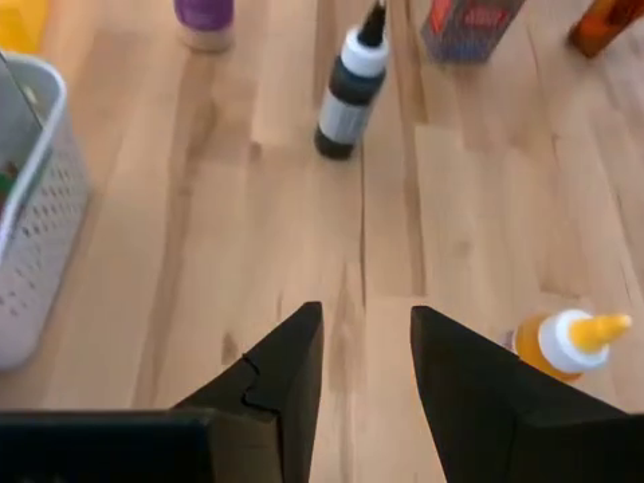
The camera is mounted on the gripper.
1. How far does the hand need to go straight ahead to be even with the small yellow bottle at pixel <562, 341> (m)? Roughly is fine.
0.07 metres.
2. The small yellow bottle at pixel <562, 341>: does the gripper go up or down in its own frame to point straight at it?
Down.
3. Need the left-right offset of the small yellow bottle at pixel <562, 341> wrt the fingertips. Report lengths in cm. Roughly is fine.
10 centimetres to the right.
